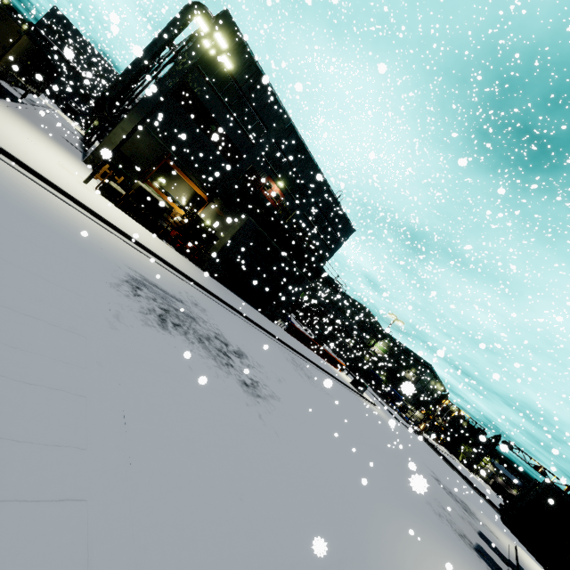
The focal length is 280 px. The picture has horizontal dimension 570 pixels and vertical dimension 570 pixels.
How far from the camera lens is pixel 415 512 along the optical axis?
35.6 ft

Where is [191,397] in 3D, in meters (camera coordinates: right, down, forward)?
(-1.90, 2.30, 5.82)

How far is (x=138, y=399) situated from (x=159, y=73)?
31.7m

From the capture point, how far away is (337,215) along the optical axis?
34.7 meters

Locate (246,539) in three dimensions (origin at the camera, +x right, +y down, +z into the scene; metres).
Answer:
(-0.53, 3.47, 3.89)

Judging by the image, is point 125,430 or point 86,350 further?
point 86,350

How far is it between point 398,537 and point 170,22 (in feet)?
113

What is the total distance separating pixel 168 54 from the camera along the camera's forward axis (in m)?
32.1

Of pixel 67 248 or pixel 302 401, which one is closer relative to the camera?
pixel 67 248

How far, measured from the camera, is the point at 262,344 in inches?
611

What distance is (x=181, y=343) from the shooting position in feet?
25.1

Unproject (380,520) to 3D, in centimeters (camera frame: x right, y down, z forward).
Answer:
(262, 645, 780)

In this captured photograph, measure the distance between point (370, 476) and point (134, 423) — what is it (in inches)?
375

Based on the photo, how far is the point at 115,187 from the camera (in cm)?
1509

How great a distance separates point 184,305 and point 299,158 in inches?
906

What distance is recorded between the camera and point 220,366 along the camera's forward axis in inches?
330

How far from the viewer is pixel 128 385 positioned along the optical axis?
4.69m

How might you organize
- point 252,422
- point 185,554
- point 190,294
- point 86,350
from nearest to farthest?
point 185,554, point 86,350, point 252,422, point 190,294

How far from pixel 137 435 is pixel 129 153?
2310 cm

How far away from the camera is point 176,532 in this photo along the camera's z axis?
127 inches

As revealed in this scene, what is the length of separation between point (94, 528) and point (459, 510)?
2375 centimetres

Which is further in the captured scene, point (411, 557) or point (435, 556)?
point (435, 556)

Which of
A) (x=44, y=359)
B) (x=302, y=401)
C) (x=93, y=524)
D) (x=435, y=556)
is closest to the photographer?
(x=93, y=524)
